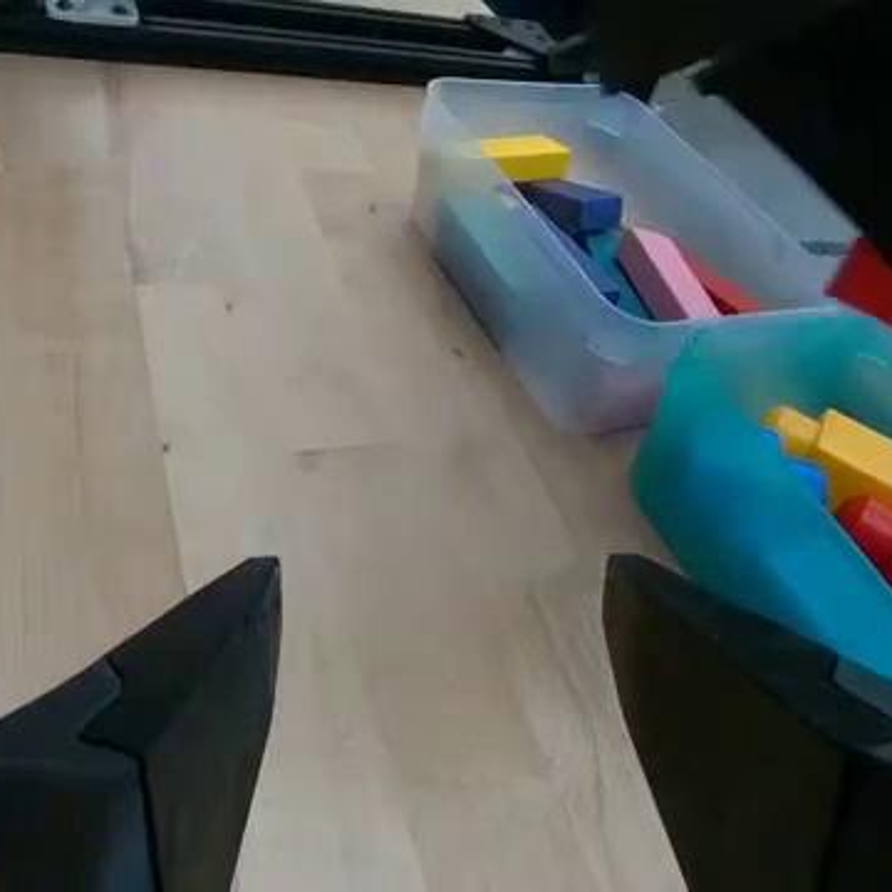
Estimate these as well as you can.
Should a person facing the camera turn right to look at the yellow brick at (865, 462)?
no
In this photo, which way should my eyes move to go from the yellow brick at (865, 462) to the yellow block at (529, 157), left or right?
left
